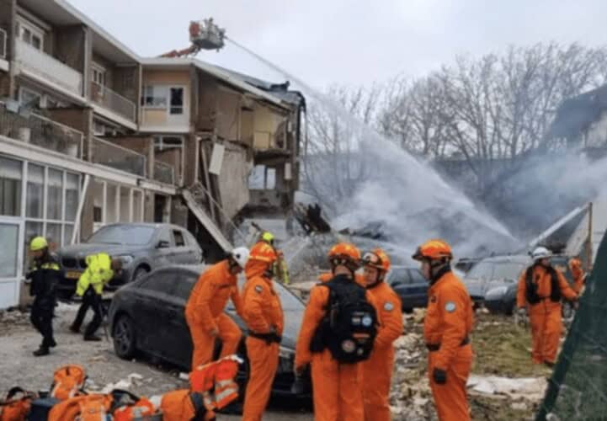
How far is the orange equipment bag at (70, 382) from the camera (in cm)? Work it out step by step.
Opposite edges: (52, 382), (85, 382)
Actual size ≈ 23.3 cm
Apparent size = 85 - 52 = 33 px
Focal length ≈ 670 px
Distance = focal length × actual size / apparent size = 670 × 23.3 / 33 = 473.1 cm
